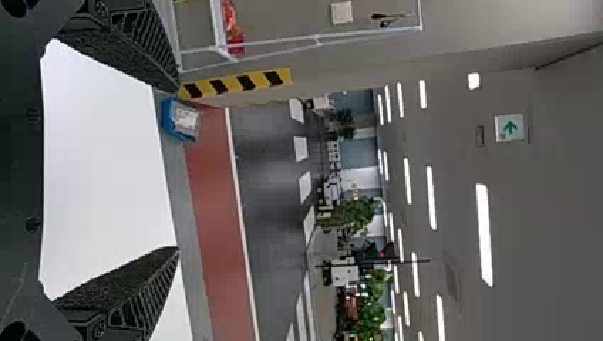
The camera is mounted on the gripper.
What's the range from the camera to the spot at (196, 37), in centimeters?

Its depth is about 203.2 cm.

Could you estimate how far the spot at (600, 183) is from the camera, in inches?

78.9 in.

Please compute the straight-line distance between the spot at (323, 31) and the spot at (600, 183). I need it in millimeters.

Around 2066 mm.

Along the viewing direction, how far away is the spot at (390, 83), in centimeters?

The spot at (390, 83) sits about 258.3 cm away.

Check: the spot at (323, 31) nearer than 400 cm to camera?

yes

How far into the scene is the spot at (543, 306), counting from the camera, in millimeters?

I'd say 2763 mm.

